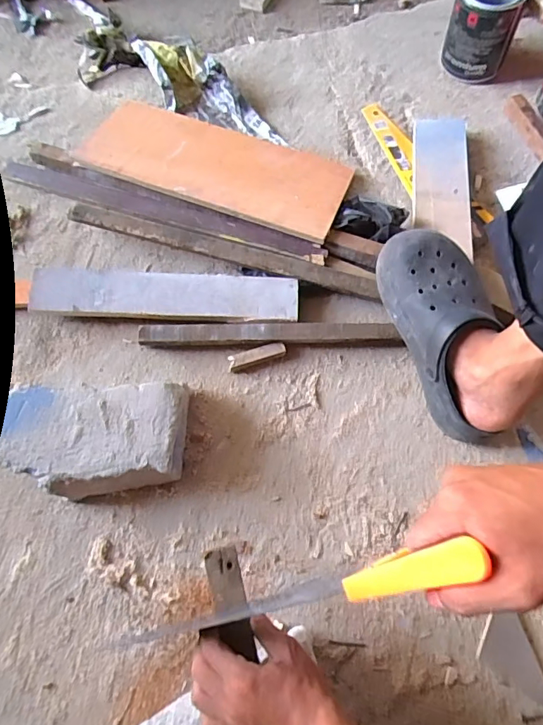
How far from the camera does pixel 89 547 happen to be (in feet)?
1.846

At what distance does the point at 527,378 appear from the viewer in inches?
19.31

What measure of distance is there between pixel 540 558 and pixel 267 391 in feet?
1.354

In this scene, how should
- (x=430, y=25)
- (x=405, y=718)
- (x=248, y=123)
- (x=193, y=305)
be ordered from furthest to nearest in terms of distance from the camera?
(x=430, y=25) → (x=248, y=123) → (x=193, y=305) → (x=405, y=718)

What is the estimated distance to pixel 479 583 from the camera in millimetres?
261

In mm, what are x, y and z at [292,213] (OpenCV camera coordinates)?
(29, -211, 676)

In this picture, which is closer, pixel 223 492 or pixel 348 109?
pixel 223 492

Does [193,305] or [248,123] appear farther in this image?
[248,123]

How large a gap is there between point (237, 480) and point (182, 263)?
1.068ft

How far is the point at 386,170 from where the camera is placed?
76.4 centimetres

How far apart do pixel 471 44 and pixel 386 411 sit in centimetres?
63.0

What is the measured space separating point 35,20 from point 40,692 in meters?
1.104

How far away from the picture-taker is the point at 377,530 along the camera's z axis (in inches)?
22.48

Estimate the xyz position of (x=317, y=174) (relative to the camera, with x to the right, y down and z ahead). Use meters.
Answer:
(0.071, -0.289, 0.731)

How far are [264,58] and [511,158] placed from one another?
46.5 centimetres

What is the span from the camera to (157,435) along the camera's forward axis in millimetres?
540

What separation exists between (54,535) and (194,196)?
0.484 meters

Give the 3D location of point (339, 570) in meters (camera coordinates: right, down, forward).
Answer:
(0.079, 0.242, 0.555)

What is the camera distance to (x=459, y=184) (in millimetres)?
715

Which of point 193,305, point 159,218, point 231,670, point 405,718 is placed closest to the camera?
point 231,670

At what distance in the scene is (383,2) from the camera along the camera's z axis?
96.5 centimetres

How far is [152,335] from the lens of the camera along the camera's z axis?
24.53 inches

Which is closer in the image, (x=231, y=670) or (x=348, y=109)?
(x=231, y=670)
